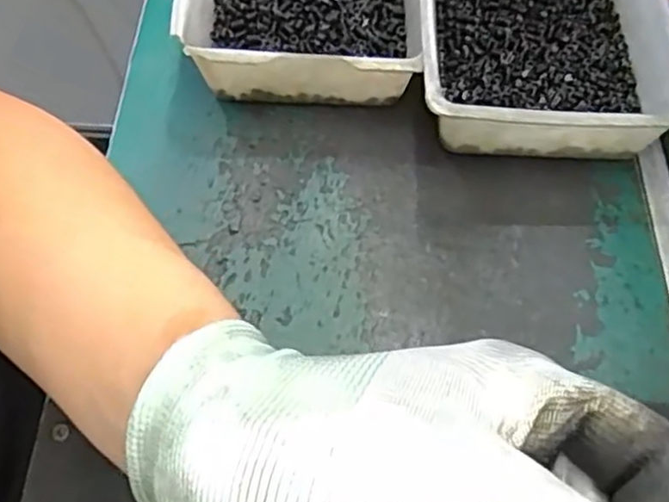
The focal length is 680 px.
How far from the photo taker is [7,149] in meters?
0.282

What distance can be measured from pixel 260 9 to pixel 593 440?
0.315 metres

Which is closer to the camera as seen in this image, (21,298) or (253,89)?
(21,298)

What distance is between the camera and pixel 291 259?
13.88 inches

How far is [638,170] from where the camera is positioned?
1.210 feet

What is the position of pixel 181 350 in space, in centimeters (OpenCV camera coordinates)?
(-4.3, 2.8, 19.9)

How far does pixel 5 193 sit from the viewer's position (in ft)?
0.878

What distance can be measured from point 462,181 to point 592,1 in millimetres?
154

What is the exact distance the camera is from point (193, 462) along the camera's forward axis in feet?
0.580

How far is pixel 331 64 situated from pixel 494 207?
11.7cm

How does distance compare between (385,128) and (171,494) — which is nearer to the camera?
(171,494)

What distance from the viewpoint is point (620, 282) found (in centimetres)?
34.0

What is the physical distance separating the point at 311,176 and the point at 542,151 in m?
0.128

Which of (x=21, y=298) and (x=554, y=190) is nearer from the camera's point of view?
(x=21, y=298)

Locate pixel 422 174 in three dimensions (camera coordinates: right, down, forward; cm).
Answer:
(4.9, -4.3, 37.4)

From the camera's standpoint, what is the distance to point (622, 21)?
39.6 centimetres

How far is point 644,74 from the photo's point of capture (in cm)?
37.0

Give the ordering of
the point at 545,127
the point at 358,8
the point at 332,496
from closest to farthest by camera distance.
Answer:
the point at 332,496
the point at 545,127
the point at 358,8

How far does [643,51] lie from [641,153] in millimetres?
60

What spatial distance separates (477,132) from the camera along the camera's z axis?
34.3 cm

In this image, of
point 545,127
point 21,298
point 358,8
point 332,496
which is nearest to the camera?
point 332,496

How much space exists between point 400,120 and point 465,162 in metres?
0.045

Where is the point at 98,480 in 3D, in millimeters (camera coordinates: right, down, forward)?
(-102, 99, 310)
